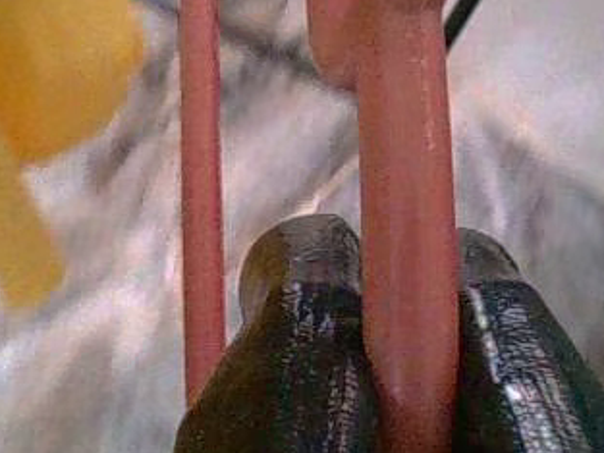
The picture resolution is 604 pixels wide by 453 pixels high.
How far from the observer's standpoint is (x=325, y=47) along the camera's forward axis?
7.8cm

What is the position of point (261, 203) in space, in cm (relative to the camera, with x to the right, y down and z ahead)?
(-4.2, -2.3, 78.0)

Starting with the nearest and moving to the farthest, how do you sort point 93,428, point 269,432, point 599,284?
1. point 269,432
2. point 93,428
3. point 599,284

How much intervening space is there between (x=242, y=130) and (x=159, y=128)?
0.272ft

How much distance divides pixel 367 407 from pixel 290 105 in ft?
2.51

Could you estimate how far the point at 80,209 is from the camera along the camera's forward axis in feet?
2.38

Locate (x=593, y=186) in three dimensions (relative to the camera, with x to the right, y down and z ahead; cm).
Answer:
(32.3, -4.5, 89.0)

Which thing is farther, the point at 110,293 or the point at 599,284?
the point at 599,284

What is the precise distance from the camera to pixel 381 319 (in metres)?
0.07

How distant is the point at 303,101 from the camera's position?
2.685 ft

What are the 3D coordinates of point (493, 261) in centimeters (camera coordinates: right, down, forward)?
(1.9, 0.3, 7.9)

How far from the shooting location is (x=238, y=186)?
778 millimetres

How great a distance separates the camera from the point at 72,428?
67.2 centimetres

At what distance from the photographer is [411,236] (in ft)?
0.23

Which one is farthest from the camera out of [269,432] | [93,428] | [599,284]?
[599,284]

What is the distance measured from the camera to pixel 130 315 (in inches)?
28.04

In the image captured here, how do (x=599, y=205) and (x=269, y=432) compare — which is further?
(x=599, y=205)

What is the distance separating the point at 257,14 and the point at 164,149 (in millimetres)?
183

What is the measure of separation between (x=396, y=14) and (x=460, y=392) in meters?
0.03

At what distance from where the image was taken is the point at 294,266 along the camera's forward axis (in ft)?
0.25

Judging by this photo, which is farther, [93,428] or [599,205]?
[599,205]

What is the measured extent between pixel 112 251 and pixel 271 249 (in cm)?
66.3

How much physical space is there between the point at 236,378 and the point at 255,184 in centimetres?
72.0
